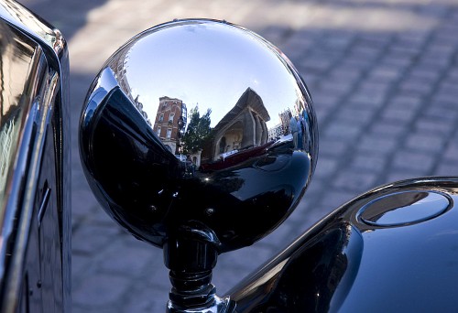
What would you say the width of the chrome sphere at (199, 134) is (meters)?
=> 0.190
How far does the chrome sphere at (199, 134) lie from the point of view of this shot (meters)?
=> 0.995
